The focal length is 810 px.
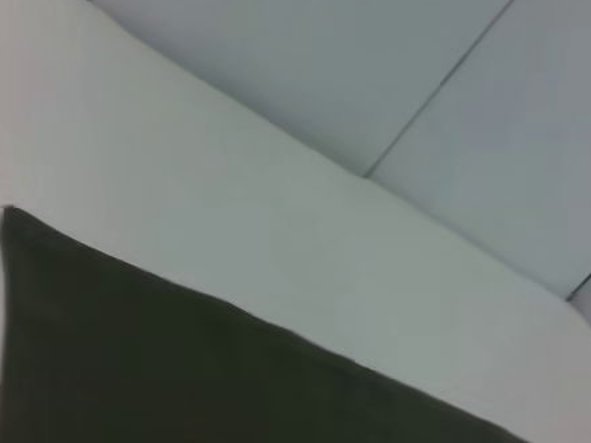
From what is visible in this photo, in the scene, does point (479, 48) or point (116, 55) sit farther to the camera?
point (479, 48)

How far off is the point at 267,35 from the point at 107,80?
258 mm

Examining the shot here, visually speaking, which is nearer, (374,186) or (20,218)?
(20,218)

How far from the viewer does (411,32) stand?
0.905 metres

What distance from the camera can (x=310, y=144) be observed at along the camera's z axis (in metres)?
0.944

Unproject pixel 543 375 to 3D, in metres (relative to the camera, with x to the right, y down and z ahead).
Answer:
(0.234, 0.145, 0.791)

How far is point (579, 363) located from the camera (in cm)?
91.4

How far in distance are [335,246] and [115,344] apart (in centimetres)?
35.1

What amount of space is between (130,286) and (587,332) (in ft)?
2.594

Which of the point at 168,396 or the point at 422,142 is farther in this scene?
the point at 422,142

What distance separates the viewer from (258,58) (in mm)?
887

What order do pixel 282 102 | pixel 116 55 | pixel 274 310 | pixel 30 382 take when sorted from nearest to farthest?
pixel 30 382 → pixel 274 310 → pixel 116 55 → pixel 282 102

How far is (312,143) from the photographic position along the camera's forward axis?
37.18 inches

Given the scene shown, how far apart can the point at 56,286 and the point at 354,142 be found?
2.030 feet

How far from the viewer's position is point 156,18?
0.845 m

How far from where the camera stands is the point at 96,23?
0.782m

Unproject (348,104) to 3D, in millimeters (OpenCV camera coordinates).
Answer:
(61, -134, 933)

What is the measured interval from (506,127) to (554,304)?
249 mm

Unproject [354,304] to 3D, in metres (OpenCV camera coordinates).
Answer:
(0.044, 0.063, 0.618)

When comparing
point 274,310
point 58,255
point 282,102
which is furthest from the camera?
point 282,102

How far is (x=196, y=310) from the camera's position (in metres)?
0.449

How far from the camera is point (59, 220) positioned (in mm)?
434

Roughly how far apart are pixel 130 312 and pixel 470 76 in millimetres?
647
